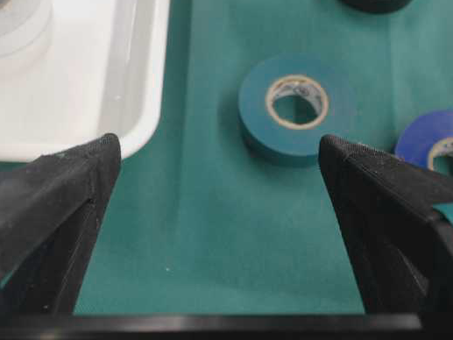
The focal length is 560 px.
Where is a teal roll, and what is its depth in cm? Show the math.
Pixel: (287, 143)
Endpoints: (239, 110), (355, 110)
Size in the image = 355 - 239 = 116 px
Physical size: about 6.9 cm
Depth = focal length * physical size / size in the image = 560 * 6.9 / 116 = 33.3 cm
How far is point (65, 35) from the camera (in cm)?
37.2
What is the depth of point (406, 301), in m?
0.122
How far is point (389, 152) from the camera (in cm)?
34.0
